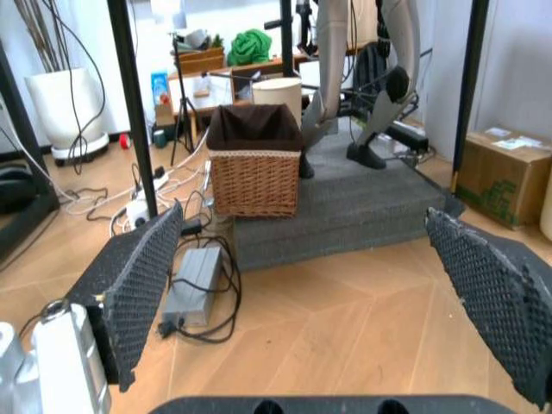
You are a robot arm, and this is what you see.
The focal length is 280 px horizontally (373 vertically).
the woven wicker basket seen at x=255, y=169 observed depth = 3.1ft.
the spot at pixel x=251, y=28 to the spot at pixel x=83, y=116 depth separation = 1.2ft.
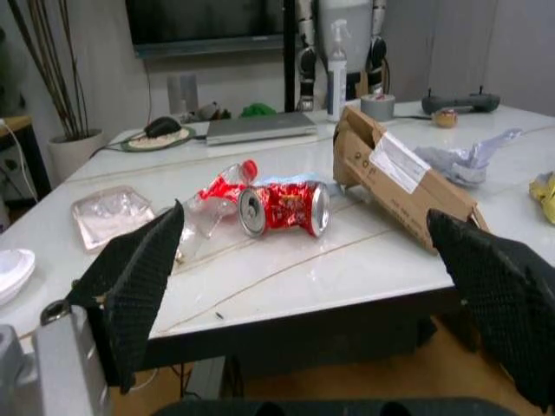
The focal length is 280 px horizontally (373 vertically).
the bottle seen at x=212, y=204 observed depth = 1.4ft.
the spot at pixel x=166, y=91 to the spot at pixel x=445, y=355 depth separation = 4.2ft.
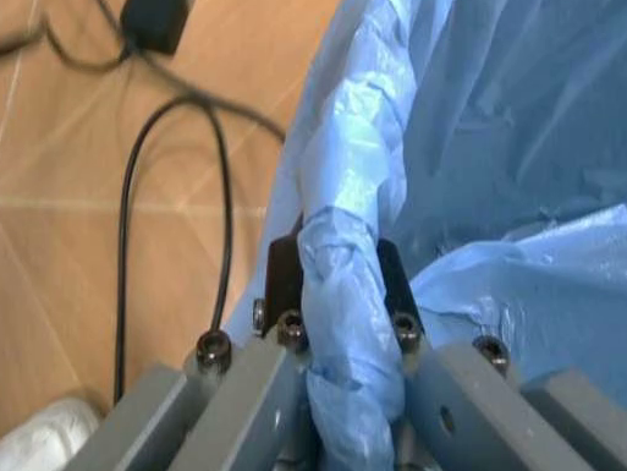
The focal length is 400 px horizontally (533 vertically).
the crinkled light-blue plastic bag seen at x=491, y=130 observed depth = 0.7ft.
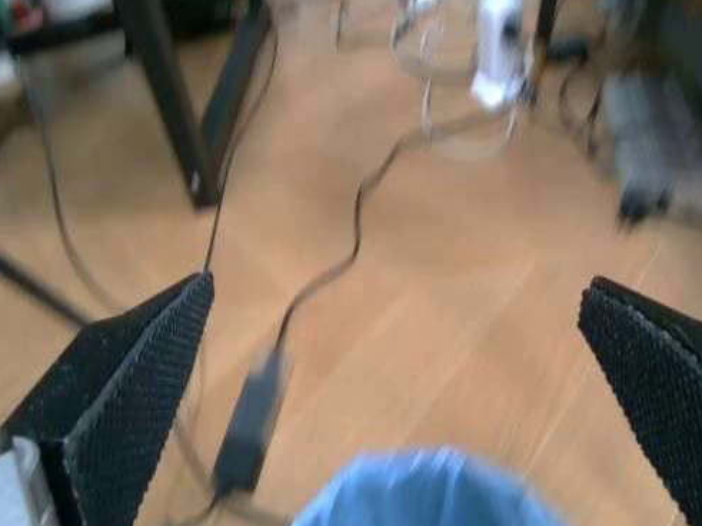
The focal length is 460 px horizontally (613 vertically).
the spot at pixel x=286, y=483 observed depth = 2.0ft.
